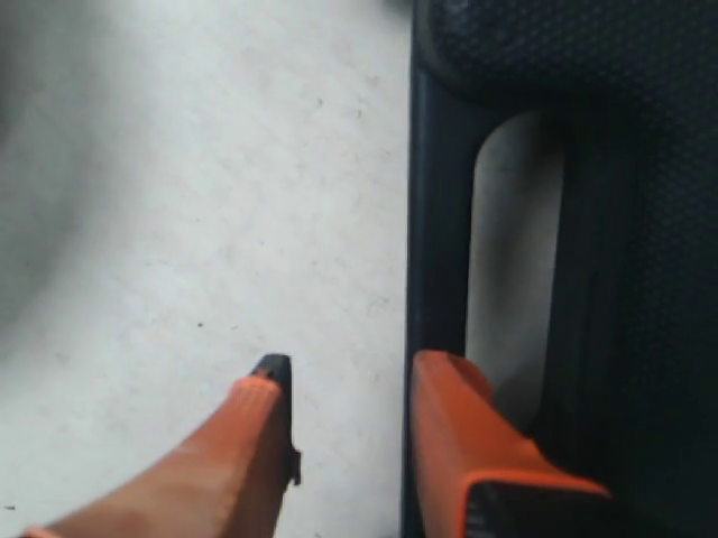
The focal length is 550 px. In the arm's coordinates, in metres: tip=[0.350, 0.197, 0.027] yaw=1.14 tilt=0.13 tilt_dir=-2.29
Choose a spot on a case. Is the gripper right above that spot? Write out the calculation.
Case: pixel (628, 168)
Spot straight below the gripper: (368, 324)
Gap right in the image ~ 0.046 m
Gap up in the image ~ 0.052 m
Image right, in the arm's axes = (cos(yaw), sin(yaw)) = (cos(1.14), sin(1.14)) = (0.418, 0.909)
Image up, in the arm's axes = (-sin(yaw), cos(yaw)) = (-0.909, 0.418)
Move = gap right * image right + gap up * image up = 0.046 * (0.418, 0.909) + 0.052 * (-0.909, 0.418) = (-0.028, 0.064) m
Goal = tip + move = (0.350, 0.197) + (-0.028, 0.064) = (0.322, 0.261) m
Length of the move = sqrt((-0.028)**2 + 0.064**2) = 0.070 m
Lined up (within 0.02 m)? 0.070 >= 0.02, so no
